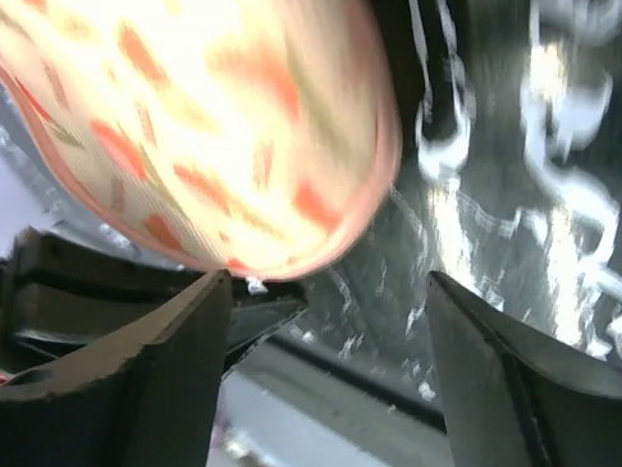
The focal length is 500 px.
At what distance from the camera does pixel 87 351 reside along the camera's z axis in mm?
90

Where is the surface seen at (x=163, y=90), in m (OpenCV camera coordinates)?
(-0.046, -0.045, 0.157)

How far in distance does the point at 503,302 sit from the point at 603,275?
4.7 cm

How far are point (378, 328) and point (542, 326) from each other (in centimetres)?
10.9

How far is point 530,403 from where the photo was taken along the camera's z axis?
7.1 centimetres

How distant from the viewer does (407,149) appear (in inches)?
6.94

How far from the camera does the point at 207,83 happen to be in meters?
0.144

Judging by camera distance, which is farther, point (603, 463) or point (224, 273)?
point (224, 273)

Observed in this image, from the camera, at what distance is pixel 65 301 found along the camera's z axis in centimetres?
19.9

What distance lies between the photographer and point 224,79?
5.51 inches

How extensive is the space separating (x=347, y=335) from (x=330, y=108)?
21.1 cm

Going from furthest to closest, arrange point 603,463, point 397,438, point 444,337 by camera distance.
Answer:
1. point 397,438
2. point 444,337
3. point 603,463

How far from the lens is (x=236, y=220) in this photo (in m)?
0.194

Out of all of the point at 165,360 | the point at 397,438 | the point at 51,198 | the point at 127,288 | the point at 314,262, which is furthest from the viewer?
the point at 51,198

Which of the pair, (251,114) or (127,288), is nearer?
(251,114)

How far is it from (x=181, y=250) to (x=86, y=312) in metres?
0.053

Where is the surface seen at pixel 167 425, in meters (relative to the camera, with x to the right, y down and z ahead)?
(-0.027, 0.035, 0.095)

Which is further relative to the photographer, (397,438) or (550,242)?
(397,438)

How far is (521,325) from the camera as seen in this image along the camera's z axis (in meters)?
0.099

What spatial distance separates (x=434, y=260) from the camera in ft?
0.691

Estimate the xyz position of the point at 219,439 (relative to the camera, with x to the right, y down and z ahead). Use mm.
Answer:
(-197, 444, 1101)

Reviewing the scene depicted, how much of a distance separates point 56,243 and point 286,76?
136 millimetres

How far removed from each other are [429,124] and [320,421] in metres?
0.405
